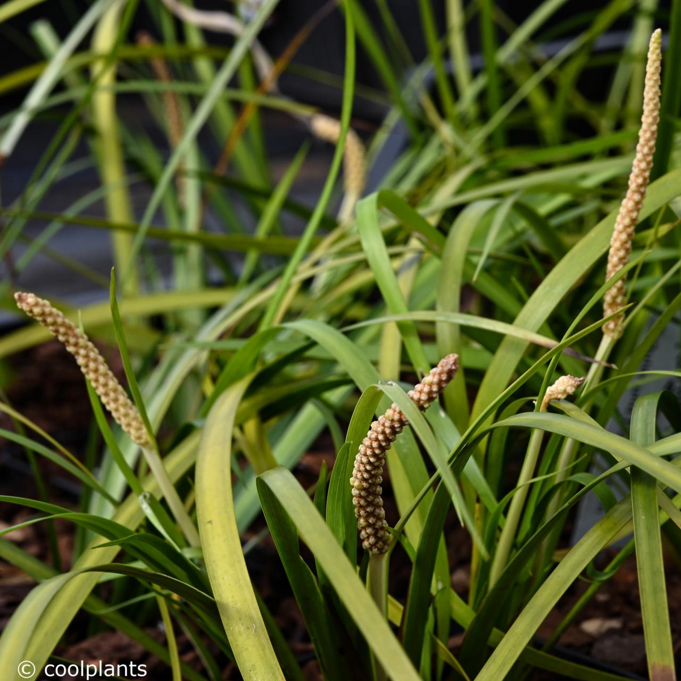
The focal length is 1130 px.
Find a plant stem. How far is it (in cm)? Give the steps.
Position in the image: (572, 446)
Edge pixels: (537, 573), (607, 335)
Size in pixels = √((607 - 537)² + (573 - 335)²) = 248 px
True size ≈ 5.2 cm
Depth = focal length · true size / size in pixels = 1130 · 5.2 / 248 = 23.7 cm
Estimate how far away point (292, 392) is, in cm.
27.9
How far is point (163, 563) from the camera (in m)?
0.226
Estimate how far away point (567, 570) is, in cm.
20.3
